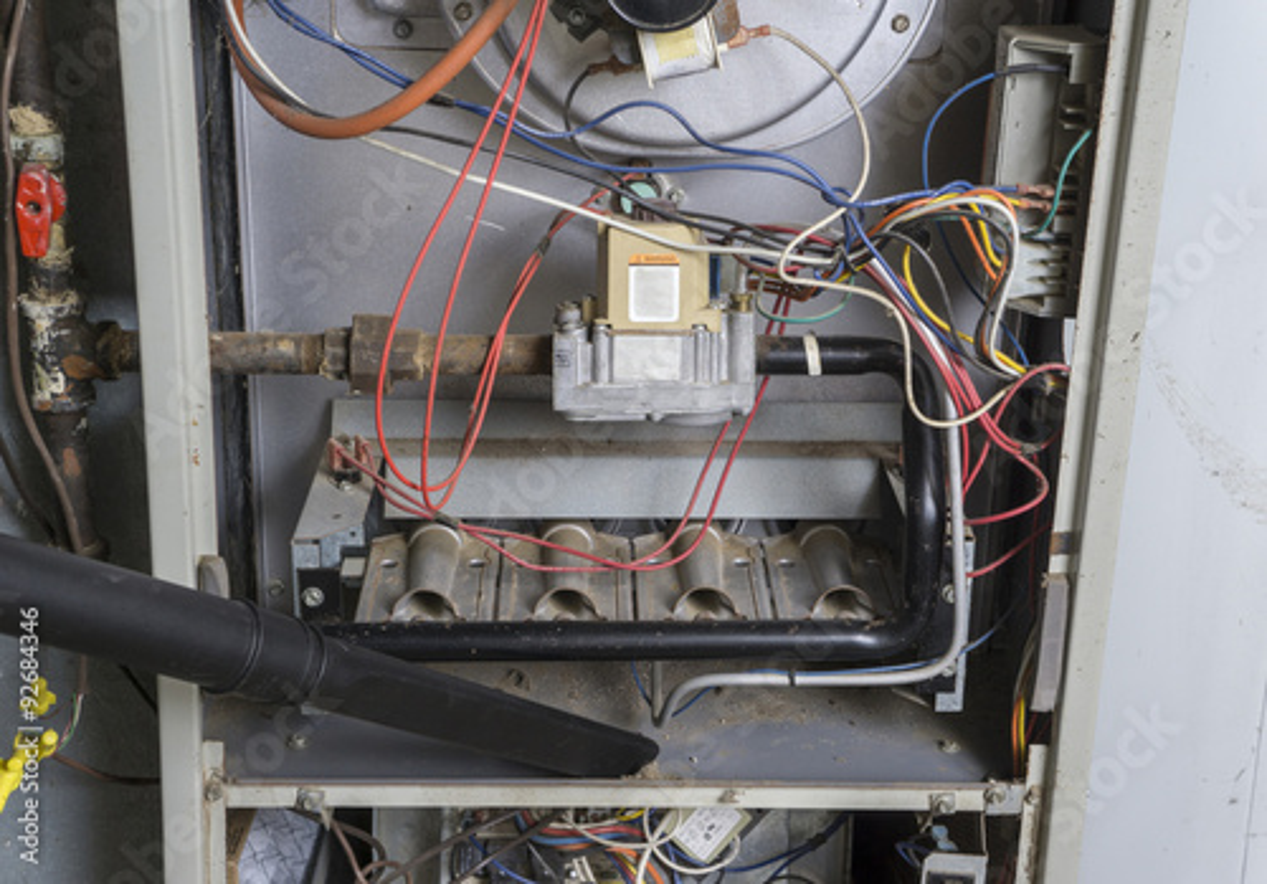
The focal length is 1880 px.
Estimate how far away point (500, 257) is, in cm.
109.7
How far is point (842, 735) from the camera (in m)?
1.039
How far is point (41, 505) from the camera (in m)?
1.099
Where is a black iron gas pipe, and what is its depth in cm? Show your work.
Pixel: (738, 631)
Endpoints: (328, 631), (941, 474)
Span in pixels = sqrt((941 - 328)^2 + (631 - 474)^2) = 633 px
Physical span ≈ 33.0 cm
Depth = focal length * physical span / span in pixels = 1880 * 33.0 / 633 = 98.0 cm
